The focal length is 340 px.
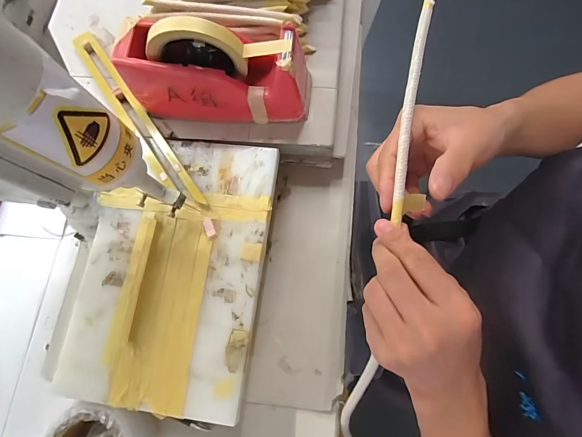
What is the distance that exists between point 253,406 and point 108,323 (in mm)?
185

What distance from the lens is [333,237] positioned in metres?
0.44

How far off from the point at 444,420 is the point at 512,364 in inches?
2.98

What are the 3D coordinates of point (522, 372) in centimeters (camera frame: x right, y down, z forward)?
(18.3, 12.1, 26.6)

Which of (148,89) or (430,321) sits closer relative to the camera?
(430,321)

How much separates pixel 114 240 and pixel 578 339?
0.43m

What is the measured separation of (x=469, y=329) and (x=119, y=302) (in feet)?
1.13

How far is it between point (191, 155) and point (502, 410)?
0.41 metres

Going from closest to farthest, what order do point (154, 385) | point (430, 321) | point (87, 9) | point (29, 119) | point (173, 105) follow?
point (29, 119) → point (430, 321) → point (154, 385) → point (173, 105) → point (87, 9)

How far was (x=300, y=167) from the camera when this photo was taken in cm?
46.2

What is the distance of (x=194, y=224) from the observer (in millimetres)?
397

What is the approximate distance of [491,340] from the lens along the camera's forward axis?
30.9cm

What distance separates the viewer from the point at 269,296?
17.03 inches

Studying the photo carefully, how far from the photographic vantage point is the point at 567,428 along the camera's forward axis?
0.22 meters

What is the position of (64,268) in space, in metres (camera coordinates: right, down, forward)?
(-0.299, 0.065, 0.466)

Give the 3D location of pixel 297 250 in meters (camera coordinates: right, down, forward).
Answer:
(0.009, 0.041, 0.444)

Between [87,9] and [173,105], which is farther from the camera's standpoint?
[87,9]

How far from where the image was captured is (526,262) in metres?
0.28

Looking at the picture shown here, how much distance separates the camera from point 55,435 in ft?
1.22

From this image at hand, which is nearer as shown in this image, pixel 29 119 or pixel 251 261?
pixel 29 119

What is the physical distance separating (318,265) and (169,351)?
0.19 meters

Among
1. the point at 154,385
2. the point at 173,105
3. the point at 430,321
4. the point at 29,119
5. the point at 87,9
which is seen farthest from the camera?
the point at 87,9

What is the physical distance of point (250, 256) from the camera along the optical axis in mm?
383
